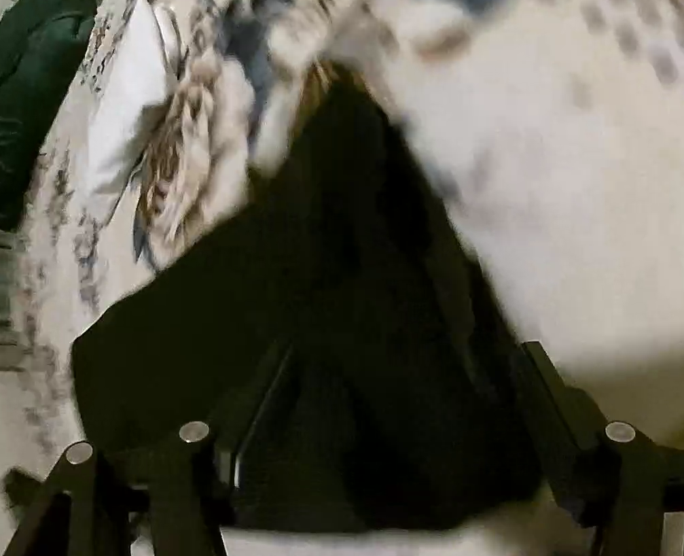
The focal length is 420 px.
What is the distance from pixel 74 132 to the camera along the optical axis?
2.510 ft

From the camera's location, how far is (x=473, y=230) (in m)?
0.200

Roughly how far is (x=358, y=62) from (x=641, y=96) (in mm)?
173

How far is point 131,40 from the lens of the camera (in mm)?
447

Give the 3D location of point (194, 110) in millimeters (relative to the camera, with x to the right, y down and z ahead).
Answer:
(-149, -158, 371)

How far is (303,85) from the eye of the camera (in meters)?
0.274

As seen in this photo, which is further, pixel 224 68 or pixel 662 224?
pixel 224 68

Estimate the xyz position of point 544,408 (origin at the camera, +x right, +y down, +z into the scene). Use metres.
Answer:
(0.042, 0.029, 0.080)

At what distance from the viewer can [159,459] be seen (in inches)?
2.82

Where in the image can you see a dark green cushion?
(20, 91)

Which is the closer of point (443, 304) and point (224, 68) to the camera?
point (443, 304)

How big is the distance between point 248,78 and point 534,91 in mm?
236

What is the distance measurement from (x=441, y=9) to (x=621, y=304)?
0.625ft

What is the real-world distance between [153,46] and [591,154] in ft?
1.579

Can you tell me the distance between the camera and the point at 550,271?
176 millimetres

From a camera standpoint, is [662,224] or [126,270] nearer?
[662,224]

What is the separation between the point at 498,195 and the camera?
19.1cm

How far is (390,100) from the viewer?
0.230 m
